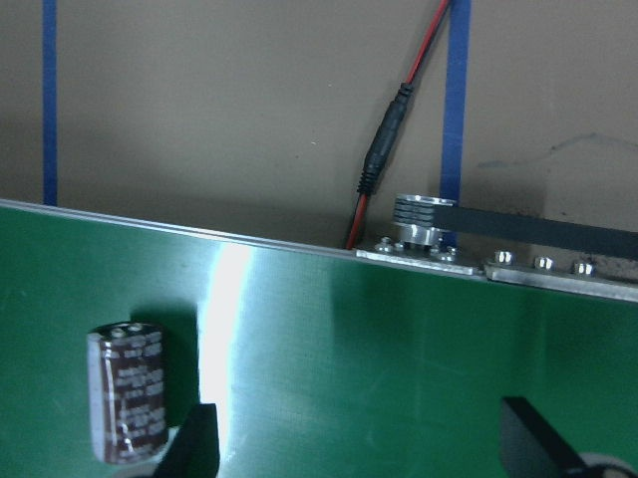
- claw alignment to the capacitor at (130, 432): 9.3 centimeters left / 2.6 centimeters down
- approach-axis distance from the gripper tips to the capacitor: 3.2 centimeters
